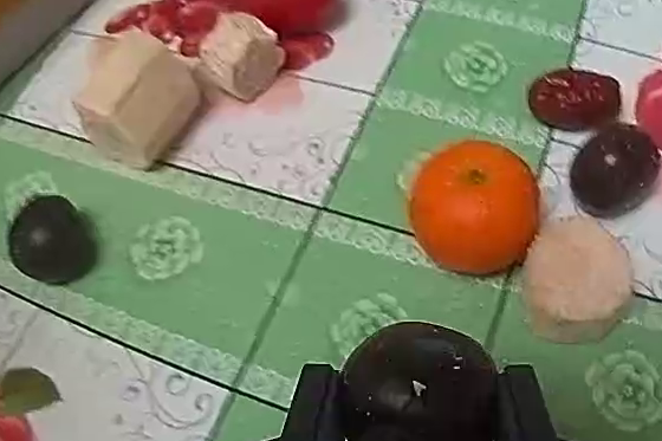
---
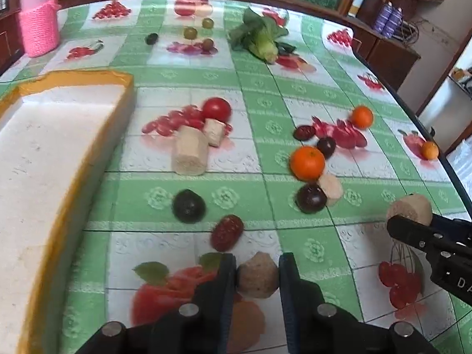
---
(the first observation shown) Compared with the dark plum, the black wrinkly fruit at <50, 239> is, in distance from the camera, farther.
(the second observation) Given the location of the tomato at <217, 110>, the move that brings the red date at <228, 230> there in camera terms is 20 mm left, 112 mm up and 67 mm forward.
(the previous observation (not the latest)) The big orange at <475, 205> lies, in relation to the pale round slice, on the left side of it in the image.
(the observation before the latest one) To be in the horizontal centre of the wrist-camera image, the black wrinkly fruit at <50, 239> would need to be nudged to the right.
